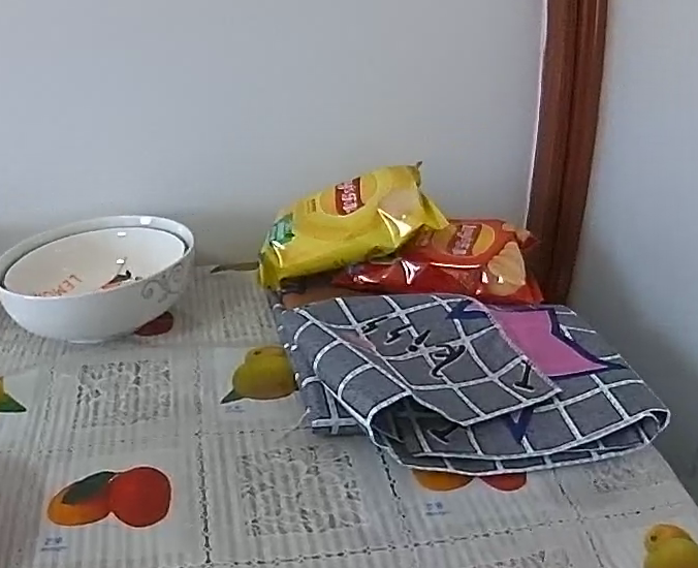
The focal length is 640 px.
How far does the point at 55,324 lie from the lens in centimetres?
50.3

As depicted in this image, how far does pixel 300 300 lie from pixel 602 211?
0.385m

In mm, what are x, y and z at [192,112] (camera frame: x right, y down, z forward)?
(-160, -192, 662)

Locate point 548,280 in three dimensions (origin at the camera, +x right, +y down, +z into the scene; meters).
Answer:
(0.260, -0.015, 0.809)

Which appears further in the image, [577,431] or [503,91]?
[503,91]

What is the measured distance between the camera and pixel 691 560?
0.360 meters

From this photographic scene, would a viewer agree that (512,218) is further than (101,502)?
Yes

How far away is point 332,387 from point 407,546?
118 mm

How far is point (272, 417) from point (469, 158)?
1.468ft

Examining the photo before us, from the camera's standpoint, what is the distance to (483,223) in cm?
64.5

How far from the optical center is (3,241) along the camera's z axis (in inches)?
25.61

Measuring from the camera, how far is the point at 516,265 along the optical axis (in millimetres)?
590

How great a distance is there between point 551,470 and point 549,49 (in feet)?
1.706

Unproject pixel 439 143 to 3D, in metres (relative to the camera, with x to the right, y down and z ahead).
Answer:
(0.110, -0.172, 0.752)

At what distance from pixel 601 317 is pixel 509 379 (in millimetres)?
318

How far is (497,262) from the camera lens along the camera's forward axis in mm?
591

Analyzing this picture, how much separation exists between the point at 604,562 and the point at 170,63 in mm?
605

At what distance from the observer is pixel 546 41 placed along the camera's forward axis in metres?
0.719

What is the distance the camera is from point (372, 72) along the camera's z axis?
2.292 feet

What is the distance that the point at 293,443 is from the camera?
0.439 meters

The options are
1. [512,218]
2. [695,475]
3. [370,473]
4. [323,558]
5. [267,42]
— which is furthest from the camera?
[512,218]

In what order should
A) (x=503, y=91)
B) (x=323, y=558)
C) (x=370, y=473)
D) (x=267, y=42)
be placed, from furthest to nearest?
(x=503, y=91)
(x=267, y=42)
(x=370, y=473)
(x=323, y=558)

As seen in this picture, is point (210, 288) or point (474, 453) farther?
point (210, 288)
